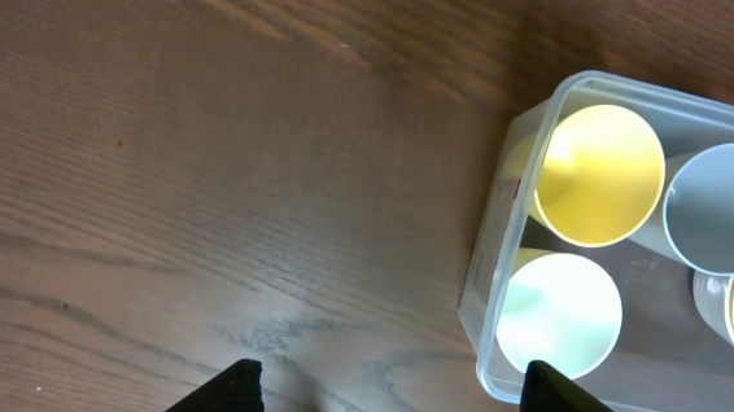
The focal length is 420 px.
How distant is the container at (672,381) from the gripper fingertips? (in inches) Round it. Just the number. 14
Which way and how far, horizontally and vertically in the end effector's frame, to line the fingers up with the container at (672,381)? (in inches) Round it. right: 10; down: 8
